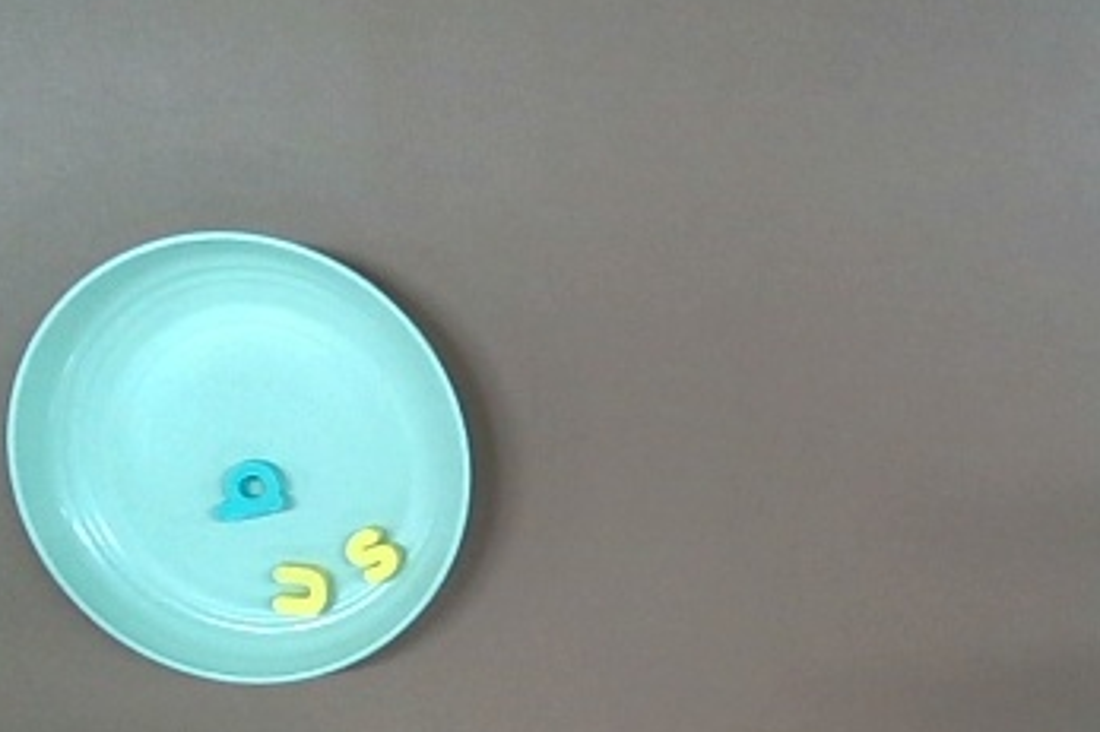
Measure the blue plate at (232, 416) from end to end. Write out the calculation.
Real size ~ 20.0 cm
Edge pixels: (71, 289), (407, 626)
Size in the image = sqrt((407 - 71)**2 + (626 - 289)**2) = 476 px
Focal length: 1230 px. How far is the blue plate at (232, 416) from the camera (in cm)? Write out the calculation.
Distance from the camera = focal length * real size / size in the image = 1230 * 20.0 / 476 = 51.7 cm
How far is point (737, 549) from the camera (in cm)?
57.3
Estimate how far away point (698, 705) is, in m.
0.591
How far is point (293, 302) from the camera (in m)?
0.528
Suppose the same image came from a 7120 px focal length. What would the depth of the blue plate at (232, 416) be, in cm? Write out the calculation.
Distance from the camera = focal length * real size / size in the image = 7120 * 20.0 / 476 = 299.2 cm
